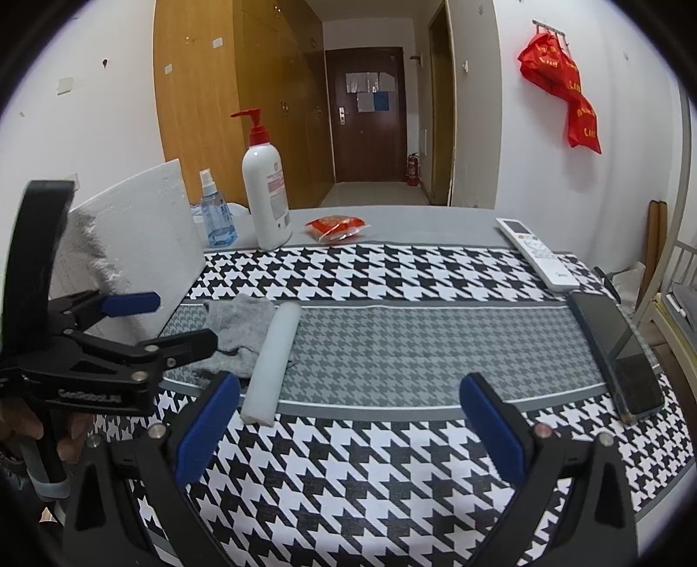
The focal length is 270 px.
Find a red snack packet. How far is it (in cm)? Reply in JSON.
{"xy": [337, 227], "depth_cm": 34.7}
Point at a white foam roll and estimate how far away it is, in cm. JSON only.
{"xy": [262, 396], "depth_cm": 16.3}
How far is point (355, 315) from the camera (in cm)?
24.1
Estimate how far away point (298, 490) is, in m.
0.122
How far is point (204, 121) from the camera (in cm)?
106.7
